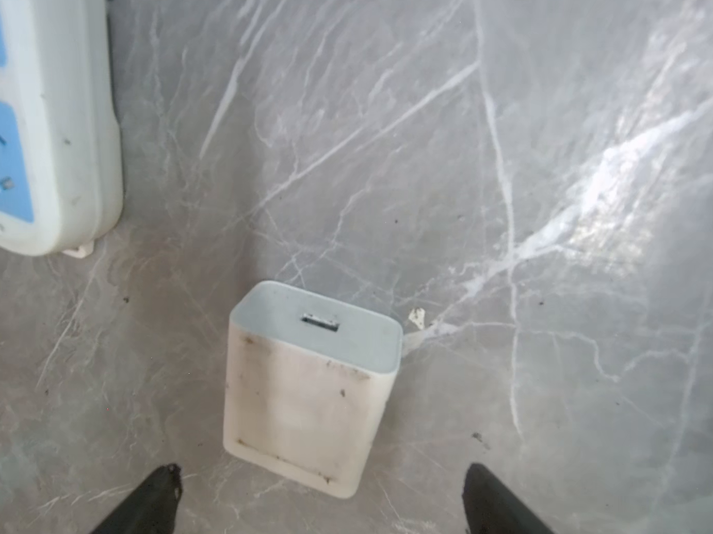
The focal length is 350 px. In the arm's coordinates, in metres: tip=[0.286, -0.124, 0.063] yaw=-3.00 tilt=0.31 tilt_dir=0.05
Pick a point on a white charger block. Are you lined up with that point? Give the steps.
White charger block: at (313, 354)
Where the gripper would land: (339, 434)
Error right in the image ~ -0.008 m
Error up in the image ~ 0.027 m
Image right, in the arm's axes = (cos(yaw), sin(yaw)) = (cos(-3.00), sin(-3.00)) = (-0.990, -0.141)
Image up, in the arm's axes = (-sin(yaw), cos(yaw)) = (0.141, -0.990)
Move = error right * image right + error up * image up = -0.008 * (-0.990, -0.141) + 0.027 * (0.141, -0.990) = (0.012, -0.026) m
Target = tip + move = (0.286, -0.124) + (0.012, -0.026) = (0.298, -0.150) m
Length of the move = sqrt(0.012**2 + (-0.026)**2) = 0.029 m
Lined up (within 0.02 m)? 0.029 >= 0.02, so no
